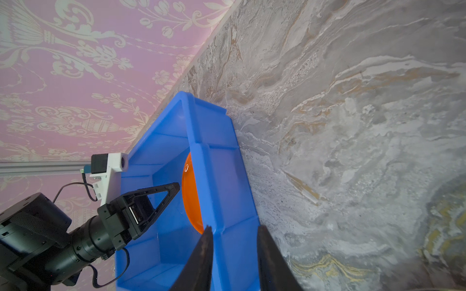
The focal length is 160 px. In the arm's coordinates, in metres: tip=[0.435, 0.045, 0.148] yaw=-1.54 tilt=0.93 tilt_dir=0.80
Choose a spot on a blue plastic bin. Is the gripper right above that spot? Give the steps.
Blue plastic bin: at (193, 125)
Spot straight below the gripper: (310, 200)
Offset right in the image: about -0.096 m
Offset up in the image: about 0.083 m
Image right, in the arm's axes = (cos(yaw), sin(yaw)) = (cos(-1.54), sin(-1.54)) = (0.031, -1.000)
Image up, in the arm's axes = (-sin(yaw), cos(yaw)) = (1.000, 0.031)
Move = offset right * image right + offset up * image up = -0.096 * (0.031, -1.000) + 0.083 * (1.000, 0.031) = (0.080, 0.099) m
Goal = tip + move = (0.435, 0.045) + (0.080, 0.099) = (0.515, 0.144) m
Length of the move = sqrt(0.080^2 + 0.099^2) = 0.127 m
Lined up (within 0.02 m)? 0.127 >= 0.02, so no
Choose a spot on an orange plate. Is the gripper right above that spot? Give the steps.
Orange plate: at (188, 182)
Spot straight below the gripper: (310, 200)
Offset right in the image: about -0.223 m
Offset up in the image: about 0.010 m
Image right, in the arm's axes = (cos(yaw), sin(yaw)) = (cos(-1.54), sin(-1.54)) = (0.031, -1.000)
Image up, in the arm's axes = (-sin(yaw), cos(yaw)) = (1.000, 0.031)
Move = offset right * image right + offset up * image up = -0.223 * (0.031, -1.000) + 0.010 * (1.000, 0.031) = (0.003, 0.223) m
Goal = tip + move = (0.435, 0.045) + (0.003, 0.223) = (0.438, 0.268) m
Length of the move = sqrt(0.003^2 + 0.223^2) = 0.223 m
Lined up (within 0.02 m)? 0.223 >= 0.02, so no
